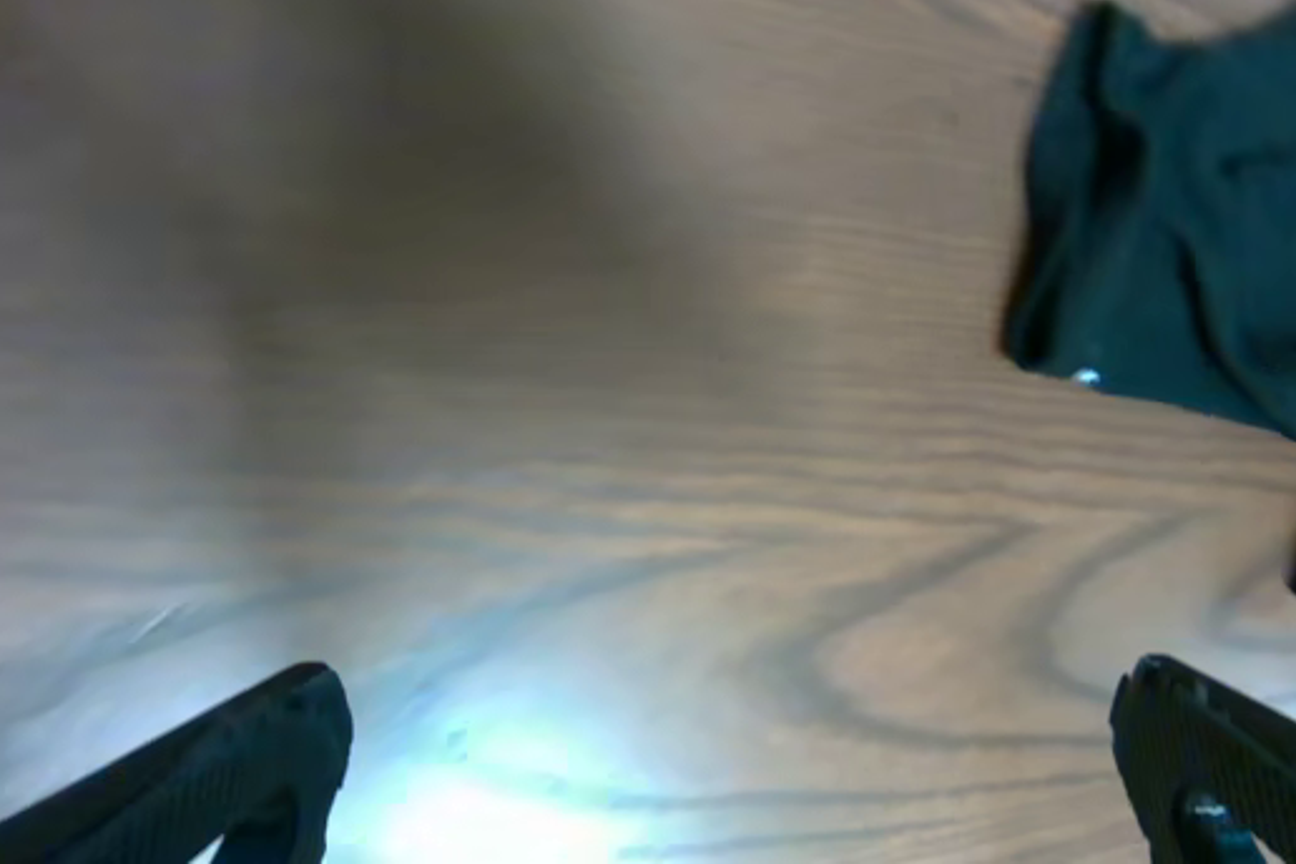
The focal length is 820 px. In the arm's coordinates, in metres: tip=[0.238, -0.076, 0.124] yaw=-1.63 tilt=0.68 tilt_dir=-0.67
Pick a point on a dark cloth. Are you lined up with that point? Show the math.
Dark cloth: at (1272, 282)
Going straight down, the gripper lands at: (517, 575)
Error right in the picture ≈ 0.314 m
Error up in the picture ≈ 0.114 m
Picture right, in the arm's axes = (cos(yaw), sin(yaw)) = (cos(-1.63), sin(-1.63)) = (-0.059, -0.998)
Picture up, in the arm's axes = (-sin(yaw), cos(yaw)) = (0.998, -0.059)
Move = error right × picture right + error up × picture up = 0.314 × (-0.059, -0.998) + 0.114 × (0.998, -0.059) = (0.095, -0.320) m
New position = tip + move = (0.238, -0.076) + (0.095, -0.320) = (0.333, -0.396) m
Length of the move = √(0.095² + (-0.320)²) = 0.334 m
Lined up (within 0.02 m)? 0.334 ≥ 0.02, so no
